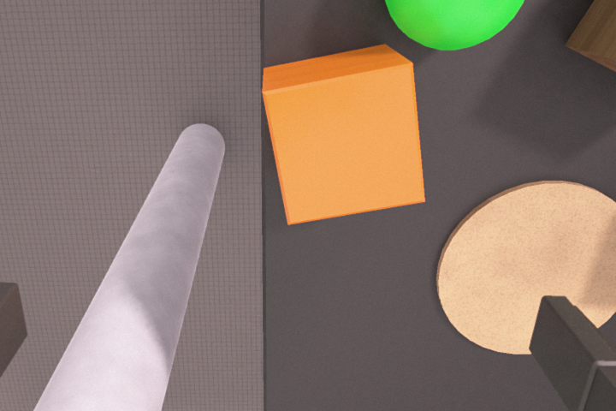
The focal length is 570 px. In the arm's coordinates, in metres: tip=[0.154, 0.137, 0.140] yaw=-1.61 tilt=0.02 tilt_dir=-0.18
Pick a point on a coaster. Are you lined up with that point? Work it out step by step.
Coaster: at (529, 261)
Spot straight below the gripper: (273, 149)
Gap right in the image ≈ 0.136 m
Gap up in the image ≈ -0.075 m
Image right, in the arm's axes = (cos(yaw), sin(yaw)) = (cos(-1.61), sin(-1.61)) = (-0.039, -0.999)
Image up, in the arm's axes = (-sin(yaw), cos(yaw)) = (0.999, -0.039)
Move = gap right · image right + gap up · image up = 0.136 · (-0.039, -0.999) + (-0.075) · (0.999, -0.039) = (-0.080, -0.133) m
New position = tip + move = (0.154, 0.137) + (-0.080, -0.133) = (0.074, 0.004) m
Length of the move = √((-0.080)² + (-0.133)²) = 0.155 m
Lined up (within 0.02 m)? 0.155 ≥ 0.02, so no
